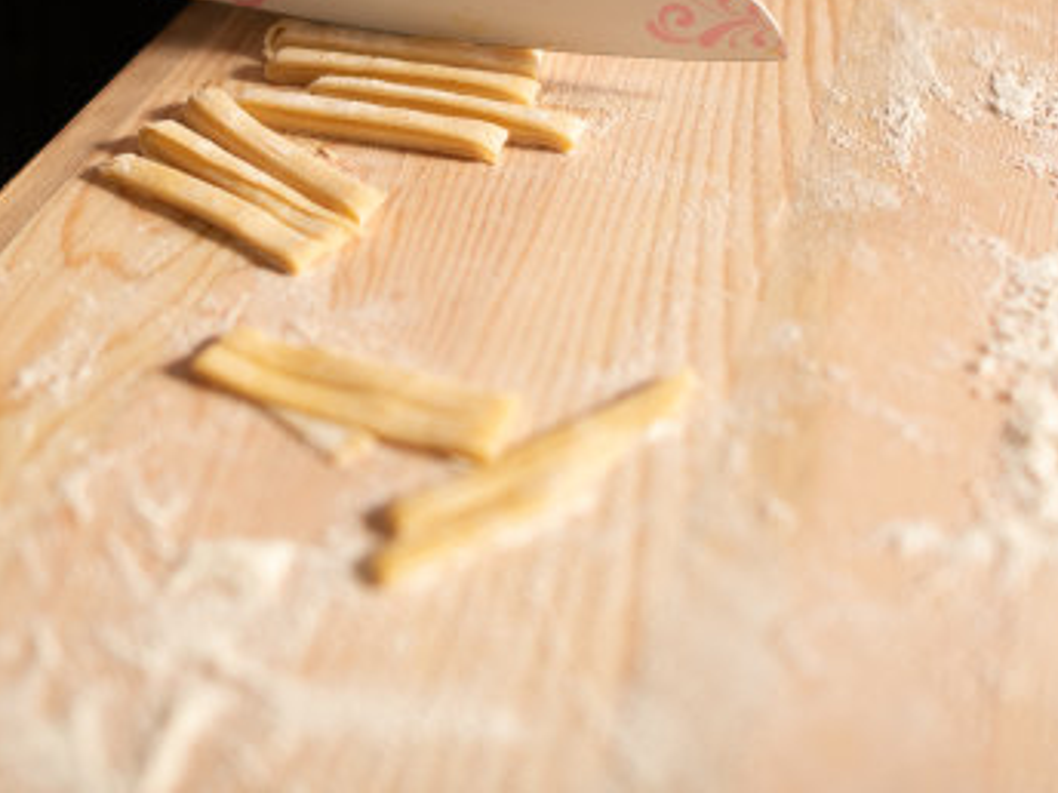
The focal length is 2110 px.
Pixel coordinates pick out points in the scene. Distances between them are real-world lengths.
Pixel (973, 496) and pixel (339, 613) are 13.5 centimetres apart.
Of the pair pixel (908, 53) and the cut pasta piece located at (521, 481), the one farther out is pixel (908, 53).
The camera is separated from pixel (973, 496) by 45.0 centimetres.
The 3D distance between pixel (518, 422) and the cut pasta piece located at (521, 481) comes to 2.1 centimetres.
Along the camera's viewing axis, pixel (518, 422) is 46.6 centimetres out.
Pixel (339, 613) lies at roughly 43.0 centimetres from the camera.
